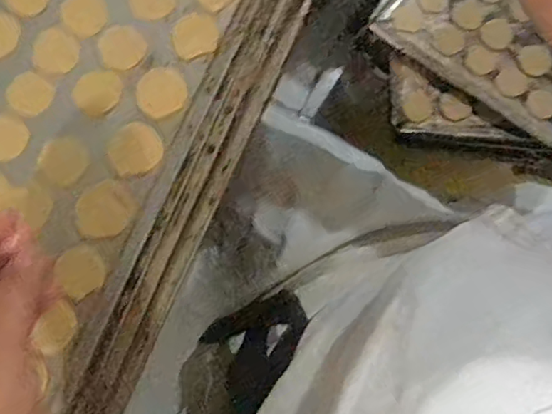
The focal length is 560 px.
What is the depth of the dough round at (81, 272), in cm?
34.7
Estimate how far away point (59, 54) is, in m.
0.378
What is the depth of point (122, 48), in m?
0.376
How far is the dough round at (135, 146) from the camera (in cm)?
36.2
